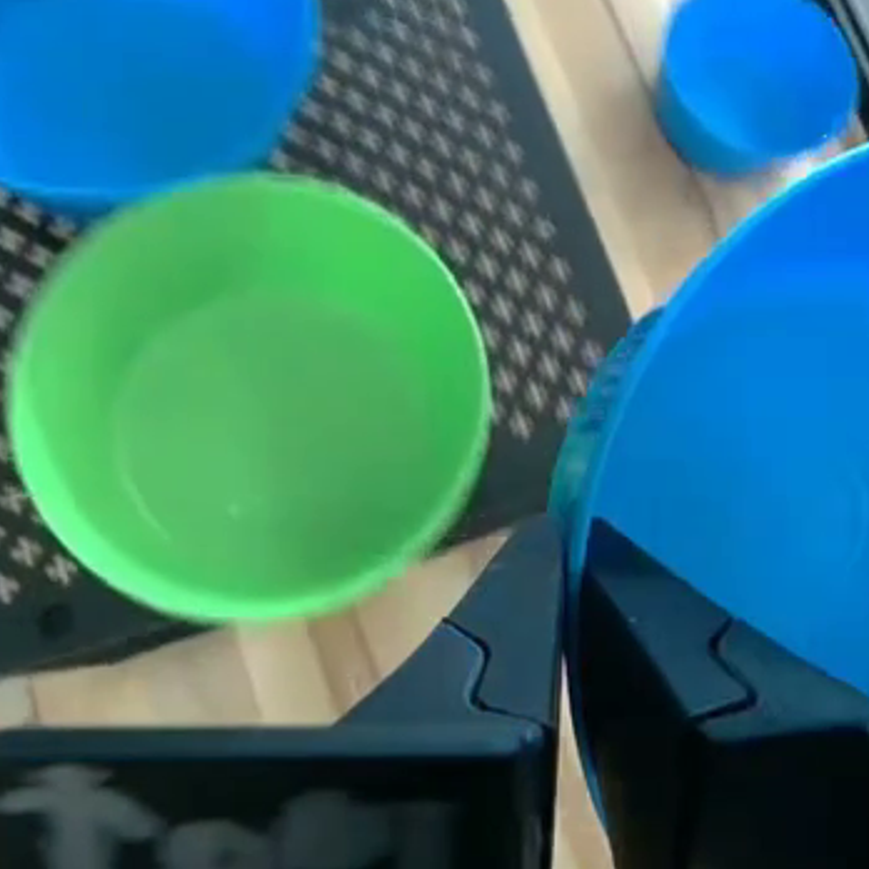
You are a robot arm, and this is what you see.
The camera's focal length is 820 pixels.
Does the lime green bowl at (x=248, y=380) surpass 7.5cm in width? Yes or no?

Yes.

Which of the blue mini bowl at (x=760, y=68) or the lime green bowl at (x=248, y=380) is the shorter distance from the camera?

The lime green bowl is closer to the camera.

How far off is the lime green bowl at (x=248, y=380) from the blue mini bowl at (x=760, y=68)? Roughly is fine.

Somewhere around 40cm.

